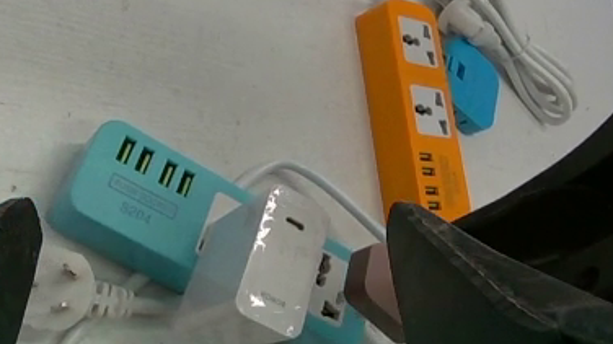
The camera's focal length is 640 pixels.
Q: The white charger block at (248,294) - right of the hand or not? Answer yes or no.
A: yes
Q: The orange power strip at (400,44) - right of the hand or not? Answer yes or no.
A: yes
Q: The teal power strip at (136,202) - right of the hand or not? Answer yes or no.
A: no
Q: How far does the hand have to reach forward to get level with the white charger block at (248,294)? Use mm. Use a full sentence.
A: Ignoring sideways offset, the white charger block at (248,294) is ahead of the fingertips along the tool axis by 20 millimeters.
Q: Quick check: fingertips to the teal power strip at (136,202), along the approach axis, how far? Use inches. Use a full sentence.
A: Depth-wise, along the approach, the teal power strip at (136,202) lies in front of the fingers by 2.9 inches.
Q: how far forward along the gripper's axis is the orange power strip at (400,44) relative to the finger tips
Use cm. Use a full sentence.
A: Projected onto the approach axis, the distance from the fingertips to the orange power strip at (400,44) comes to 23.7 centimeters.
